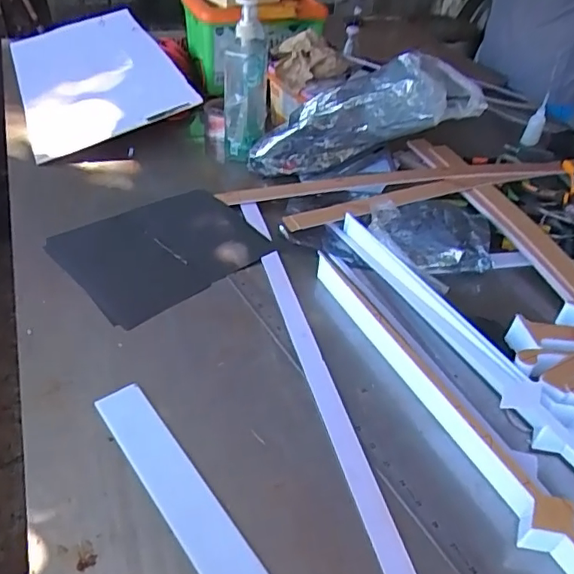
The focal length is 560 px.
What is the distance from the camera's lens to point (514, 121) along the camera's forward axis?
1194mm

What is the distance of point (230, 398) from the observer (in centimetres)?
65.3

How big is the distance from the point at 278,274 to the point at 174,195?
0.282m

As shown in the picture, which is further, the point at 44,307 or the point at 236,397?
the point at 44,307

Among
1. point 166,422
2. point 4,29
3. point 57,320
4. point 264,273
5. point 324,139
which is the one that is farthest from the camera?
point 4,29

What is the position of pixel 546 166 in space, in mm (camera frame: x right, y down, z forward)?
(488, -226, 1045)

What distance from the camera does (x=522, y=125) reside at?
47.36 inches

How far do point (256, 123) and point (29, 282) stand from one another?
1.800ft

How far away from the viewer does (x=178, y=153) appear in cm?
115.3

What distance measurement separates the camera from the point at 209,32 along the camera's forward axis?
1220mm

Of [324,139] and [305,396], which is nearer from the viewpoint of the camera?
[305,396]

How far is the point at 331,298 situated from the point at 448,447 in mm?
263

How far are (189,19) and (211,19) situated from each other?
119mm

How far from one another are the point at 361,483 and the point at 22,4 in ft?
8.186

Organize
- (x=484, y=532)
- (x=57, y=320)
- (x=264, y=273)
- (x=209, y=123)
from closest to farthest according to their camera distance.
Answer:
1. (x=484, y=532)
2. (x=57, y=320)
3. (x=264, y=273)
4. (x=209, y=123)

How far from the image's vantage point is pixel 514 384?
0.651 meters

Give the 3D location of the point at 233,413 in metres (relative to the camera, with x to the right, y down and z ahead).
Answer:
(-0.062, 0.145, 0.640)

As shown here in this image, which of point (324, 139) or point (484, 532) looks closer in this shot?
point (484, 532)

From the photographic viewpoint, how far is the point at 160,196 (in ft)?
3.312

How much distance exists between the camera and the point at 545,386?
0.645m

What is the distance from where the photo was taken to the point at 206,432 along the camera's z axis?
624 mm

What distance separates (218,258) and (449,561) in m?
0.525

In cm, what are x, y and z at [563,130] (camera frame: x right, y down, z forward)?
(59.0, -33.4, 118.8)
